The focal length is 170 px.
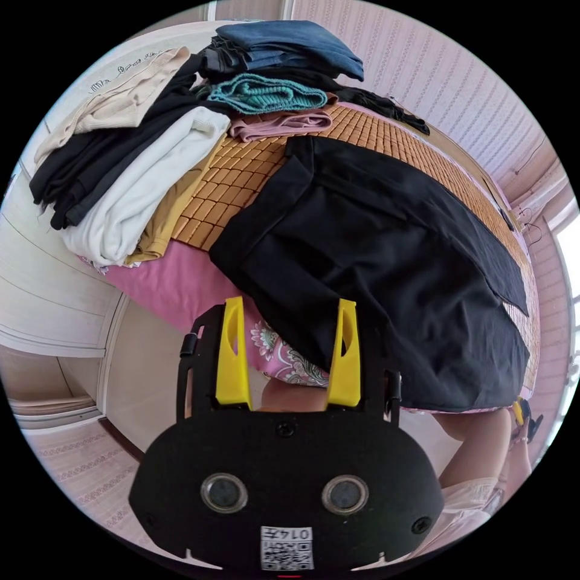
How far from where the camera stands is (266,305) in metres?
0.173

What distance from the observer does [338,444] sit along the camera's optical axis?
0.041 metres

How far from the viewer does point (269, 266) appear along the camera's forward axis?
0.552ft

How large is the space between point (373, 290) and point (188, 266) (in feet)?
0.751

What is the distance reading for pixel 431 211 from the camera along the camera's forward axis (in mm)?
196

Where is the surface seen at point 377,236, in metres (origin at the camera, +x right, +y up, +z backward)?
(0.106, 0.074, -0.187)

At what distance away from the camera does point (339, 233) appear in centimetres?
18.4

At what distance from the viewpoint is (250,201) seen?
22.1 centimetres

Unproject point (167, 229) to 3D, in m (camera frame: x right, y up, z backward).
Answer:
(-0.174, 0.094, -0.191)

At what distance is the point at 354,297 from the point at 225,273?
13.8 cm

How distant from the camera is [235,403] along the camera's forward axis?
0.060 metres

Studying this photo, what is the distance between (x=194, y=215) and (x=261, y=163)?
15.1 centimetres

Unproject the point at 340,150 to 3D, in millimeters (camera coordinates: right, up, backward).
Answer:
(87, 260, -229)

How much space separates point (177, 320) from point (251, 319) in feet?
0.334

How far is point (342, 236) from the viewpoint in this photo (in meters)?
0.183

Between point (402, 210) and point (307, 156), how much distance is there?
0.534 ft

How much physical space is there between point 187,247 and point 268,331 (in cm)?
15.7

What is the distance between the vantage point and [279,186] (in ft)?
0.600
